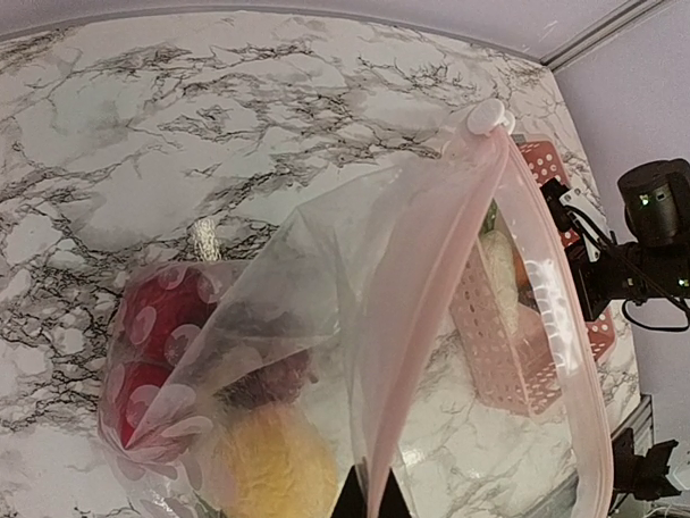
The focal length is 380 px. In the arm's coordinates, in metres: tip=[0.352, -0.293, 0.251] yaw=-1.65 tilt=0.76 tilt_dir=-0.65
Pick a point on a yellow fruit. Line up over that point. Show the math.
Yellow fruit: at (278, 460)
Going straight down, the gripper lands at: (273, 415)
Gap right in the image ≈ -0.001 m
Gap up in the image ≈ -0.023 m
Image right, in the arm's axes = (cos(yaw), sin(yaw)) = (cos(-1.65), sin(-1.65)) = (-0.079, -0.997)
Image up, in the arm's axes = (-sin(yaw), cos(yaw)) = (0.997, -0.079)
Move = gap right * image right + gap up * image up = -0.001 * (-0.079, -0.997) + (-0.023) * (0.997, -0.079) = (-0.023, 0.003) m
Target = tip + move = (0.352, -0.293) + (-0.023, 0.003) = (0.329, -0.290) m
Distance to move = sqrt((-0.023)^2 + 0.003^2) = 0.023 m
Lined up before moving (within 0.02 m)? 0.023 >= 0.02, so no
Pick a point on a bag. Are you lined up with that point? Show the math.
Bag: at (284, 419)
Going straight down, the gripper lands at: (273, 415)
Gap right in the image ≈ 0.006 m
Gap up in the image ≈ -0.003 m
Image right, in the arm's axes = (cos(yaw), sin(yaw)) = (cos(-1.65), sin(-1.65)) = (-0.079, -0.997)
Image up, in the arm's axes = (-sin(yaw), cos(yaw)) = (0.997, -0.079)
Move = gap right * image right + gap up * image up = 0.006 * (-0.079, -0.997) + (-0.003) * (0.997, -0.079) = (-0.003, -0.006) m
Target = tip + move = (0.352, -0.293) + (-0.003, -0.006) = (0.349, -0.299) m
Distance to move = sqrt((-0.003)^2 + (-0.006)^2) = 0.007 m
Lined up (within 0.02 m)? 0.007 < 0.02, so yes
